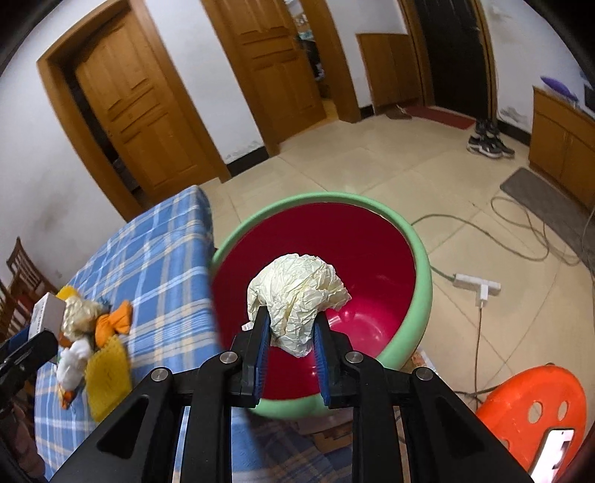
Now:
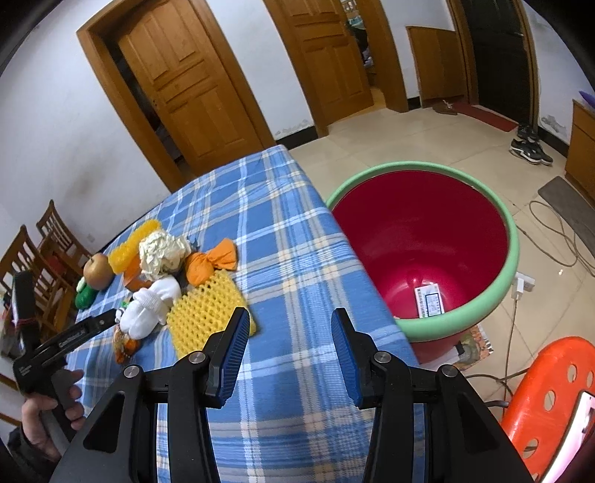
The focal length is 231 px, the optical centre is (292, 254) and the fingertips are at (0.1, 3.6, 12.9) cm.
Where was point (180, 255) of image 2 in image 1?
[87, 320]
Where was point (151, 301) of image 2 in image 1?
[72, 360]
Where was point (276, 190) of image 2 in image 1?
[170, 245]
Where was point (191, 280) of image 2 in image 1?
[97, 342]
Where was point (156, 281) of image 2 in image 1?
[75, 342]
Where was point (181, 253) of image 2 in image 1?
[87, 318]
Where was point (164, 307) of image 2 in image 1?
[83, 365]
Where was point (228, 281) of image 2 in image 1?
[117, 347]
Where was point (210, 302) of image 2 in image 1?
[103, 366]
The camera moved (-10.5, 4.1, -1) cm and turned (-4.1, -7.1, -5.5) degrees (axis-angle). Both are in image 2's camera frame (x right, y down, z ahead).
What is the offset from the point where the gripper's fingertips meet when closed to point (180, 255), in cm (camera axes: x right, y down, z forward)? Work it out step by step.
Match in image 1: (87, 320)
Lens distortion: too large to triangulate
Depth: about 22.3 cm
Right of the camera: about -11.8 cm
Down from the camera: about 0.1 cm
Offset = (right, down, depth) - fingertips = (-11.8, 0.1, 22.3) - (0.1, 3.6, 12.9) = (-11.9, -3.5, 9.4) cm
Between the fingers? no
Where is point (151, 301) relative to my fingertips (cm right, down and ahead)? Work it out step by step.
Match in image 1: (72, 360)
Lens distortion: too large to triangulate
Depth: about 20.1 cm
Right of the camera: about -14.4 cm
Down from the camera: about 4.8 cm
Offset = (right, down, depth) - fingertips = (-14.4, 4.8, 20.1) - (0.1, 3.6, 12.9) = (-14.5, 1.2, 7.2) cm
Between the fingers? no
